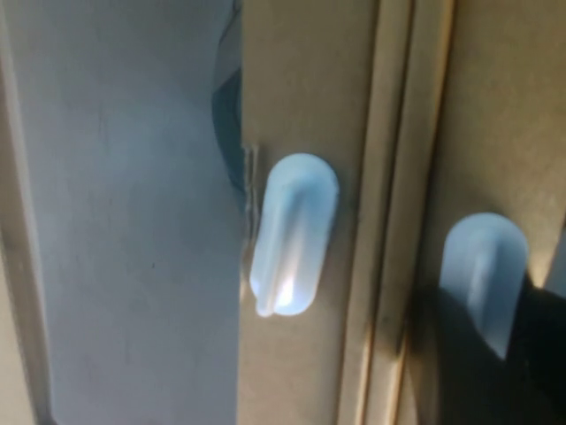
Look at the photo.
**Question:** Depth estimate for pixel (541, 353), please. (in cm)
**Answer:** 9.8 cm

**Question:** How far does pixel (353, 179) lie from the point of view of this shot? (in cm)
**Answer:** 10.3 cm

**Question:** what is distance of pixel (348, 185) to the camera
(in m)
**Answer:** 0.104 m

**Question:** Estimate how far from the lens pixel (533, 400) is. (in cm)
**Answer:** 6.3 cm

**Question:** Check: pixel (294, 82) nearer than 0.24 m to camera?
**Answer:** yes

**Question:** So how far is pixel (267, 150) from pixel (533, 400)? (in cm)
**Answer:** 6.3 cm

